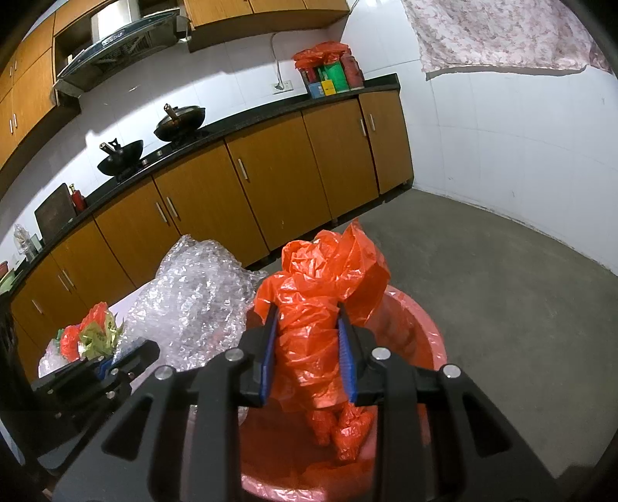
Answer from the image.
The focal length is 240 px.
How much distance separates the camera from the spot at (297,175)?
Depth: 46.2 in.
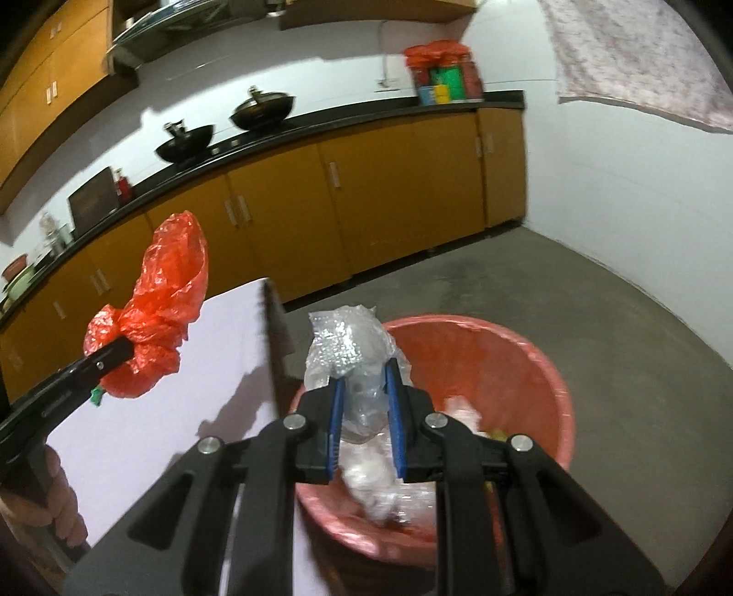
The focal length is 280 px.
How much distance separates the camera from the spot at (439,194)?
Depth: 48.0 in.
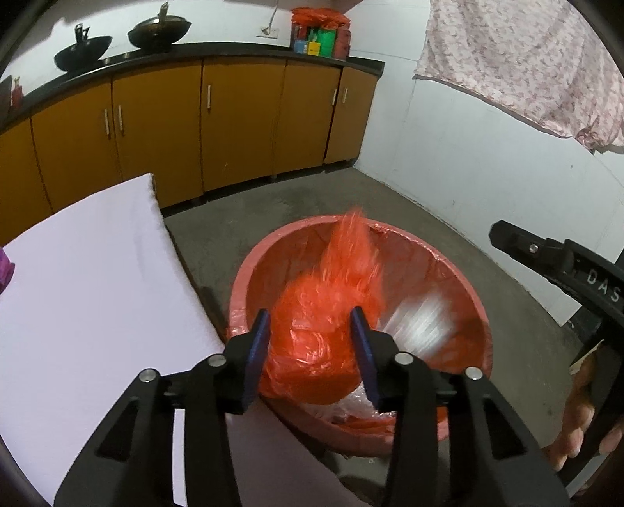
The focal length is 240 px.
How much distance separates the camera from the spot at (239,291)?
Depth: 7.9 in.
